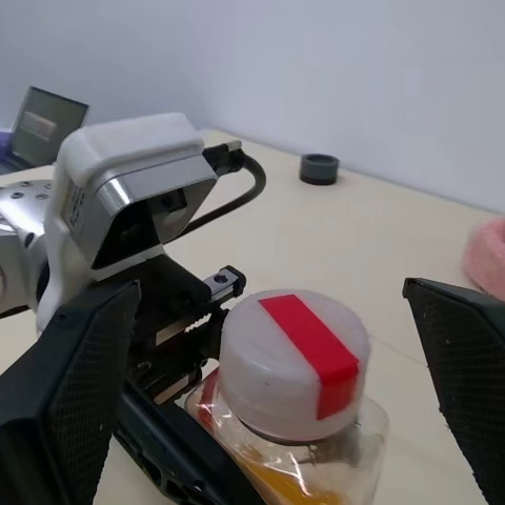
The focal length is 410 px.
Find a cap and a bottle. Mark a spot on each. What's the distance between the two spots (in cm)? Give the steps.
Cap: pixel (295, 351), depth: about 9.3 cm
Bottle: pixel (283, 404), depth: about 9.1 cm
Difference in the image plane: about 1.2 cm
Depth difference = 9.3 - 9.1 = 0.2 cm
Straight-line distance = sqrt(difference in the image plane^2 + depth difference^2) = sqrt(1.2^2 + 0.2^2) = 1.2 cm
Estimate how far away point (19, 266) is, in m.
0.204
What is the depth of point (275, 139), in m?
0.829
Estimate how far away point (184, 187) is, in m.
0.133
